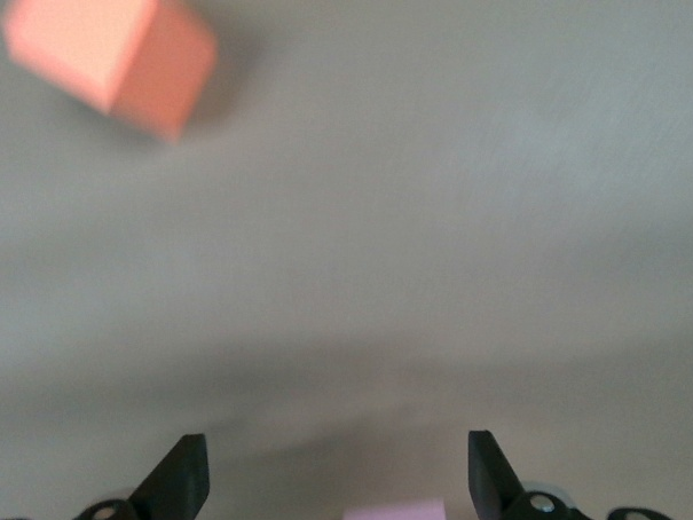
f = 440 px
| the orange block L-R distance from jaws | 103 millimeters left |
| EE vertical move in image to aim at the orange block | up |
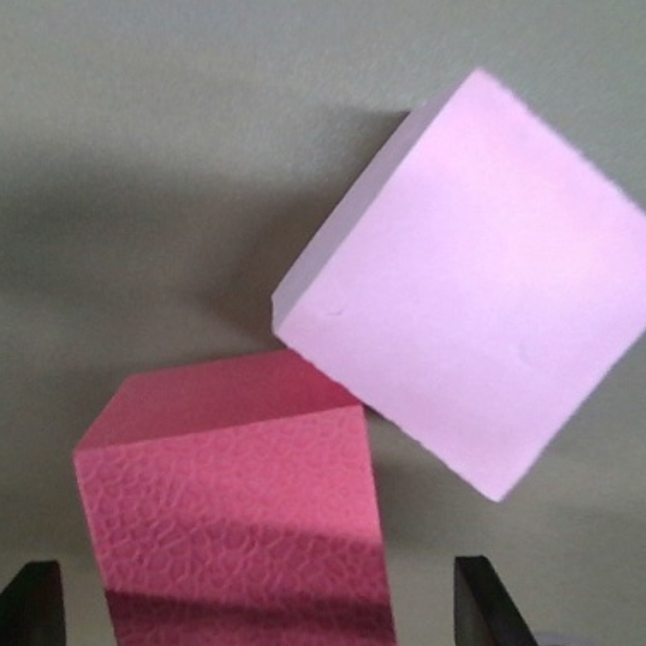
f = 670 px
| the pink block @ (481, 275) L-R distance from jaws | 44 millimeters right |
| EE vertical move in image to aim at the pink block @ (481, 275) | up |
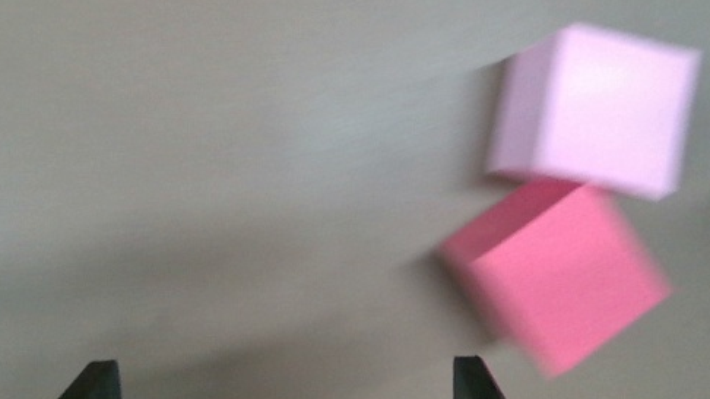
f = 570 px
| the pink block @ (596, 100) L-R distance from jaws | 126 millimeters right |
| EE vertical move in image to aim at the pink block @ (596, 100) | up |
